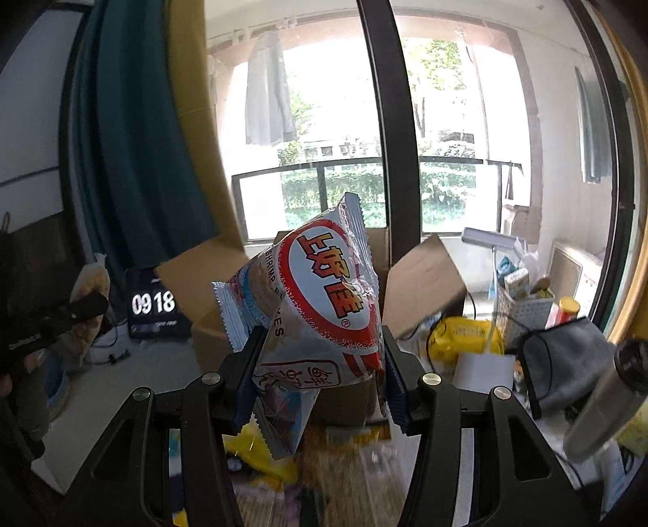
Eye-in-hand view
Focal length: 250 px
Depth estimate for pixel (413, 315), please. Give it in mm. 257 mm
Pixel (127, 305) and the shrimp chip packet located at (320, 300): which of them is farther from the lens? pixel (127, 305)
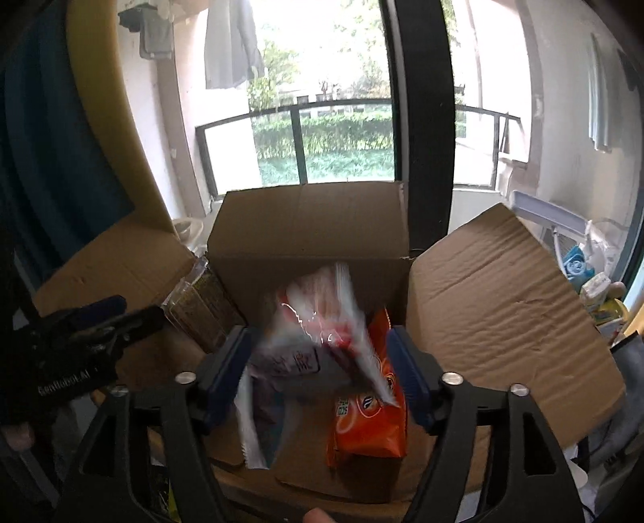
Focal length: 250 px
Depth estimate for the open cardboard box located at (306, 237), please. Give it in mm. 293 mm
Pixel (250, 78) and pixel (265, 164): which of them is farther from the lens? pixel (265, 164)
